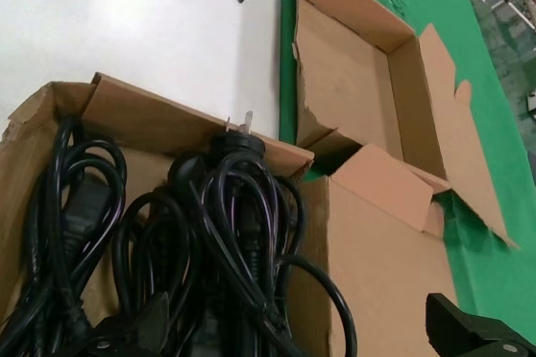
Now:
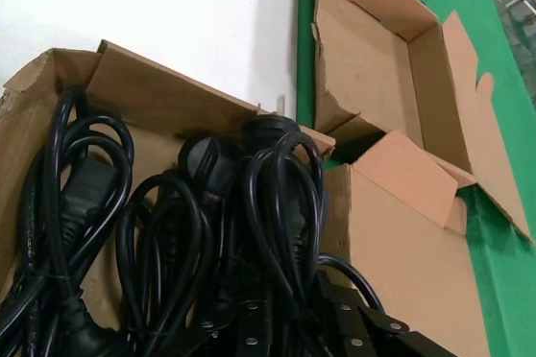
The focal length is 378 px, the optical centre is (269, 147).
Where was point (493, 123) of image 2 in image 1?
[471, 128]
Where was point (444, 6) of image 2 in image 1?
[423, 16]
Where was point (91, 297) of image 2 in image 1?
[90, 306]
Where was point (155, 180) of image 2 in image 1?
[146, 198]
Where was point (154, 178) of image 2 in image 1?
[145, 196]
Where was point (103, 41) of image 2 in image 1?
[97, 73]
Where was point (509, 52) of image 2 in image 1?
[488, 57]
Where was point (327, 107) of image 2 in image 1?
[306, 123]
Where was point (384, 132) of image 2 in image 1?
[360, 145]
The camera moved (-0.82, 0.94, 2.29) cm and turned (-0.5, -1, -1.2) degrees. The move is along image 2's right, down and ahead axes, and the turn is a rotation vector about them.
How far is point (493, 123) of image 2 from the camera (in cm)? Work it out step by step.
In image 1: (471, 128)
Lens distortion: small
Without the rotation = (471, 128) rotated by (0.5, 1, 1.2) degrees = (480, 129)
Shift in x = 480 - 493 = -13 px
Pixels from centre = 480 - 269 = 211 px
Depth = (focal length * move right - pixels from centre * move ahead) / shift = (378 * (-0.82) - 211 * 2.29) / (-13) = (-309.96 - 483.19) / (-13) = -793.15 / (-13) = 61.0 cm
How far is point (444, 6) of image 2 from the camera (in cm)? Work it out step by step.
In image 1: (423, 16)
Lens distortion: small
Without the rotation = (423, 16) rotated by (0.5, 1, 1.2) degrees = (434, 15)
Shift in x = 434 - 444 = -10 px
Pixels from centre = 434 - 269 = 165 px
Depth = (focal length * move right - pixels from centre * move ahead) / shift = (378 * (-0.82) - 165 * 2.29) / (-10) = (-309.96 - 377.85) / (-10) = -687.81 / (-10) = 68.8 cm
